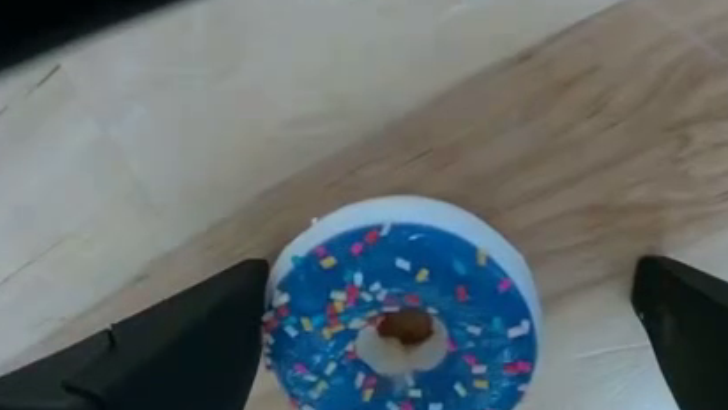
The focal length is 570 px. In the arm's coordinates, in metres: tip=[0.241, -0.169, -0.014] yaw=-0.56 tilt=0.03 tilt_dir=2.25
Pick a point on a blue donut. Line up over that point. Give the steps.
Blue donut: at (382, 269)
Where the gripper would land: (462, 287)
Error right in the image ≈ -0.014 m
Error up in the image ≈ 0.010 m
Image right, in the arm's axes = (cos(yaw), sin(yaw)) = (cos(-0.56), sin(-0.56)) = (0.847, -0.531)
Image up, in the arm's axes = (-sin(yaw), cos(yaw)) = (0.531, 0.847)
Move = error right × image right + error up × image up = -0.014 × (0.847, -0.531) + 0.010 × (0.531, 0.847) = (-0.007, 0.016) m
New position = tip + move = (0.241, -0.169) + (-0.007, 0.016) = (0.234, -0.153) m
Distance to move = √((-0.007)² + 0.016²) = 0.017 m
Lined up before moving (within 0.02 m)? 0.017 < 0.02, so yes
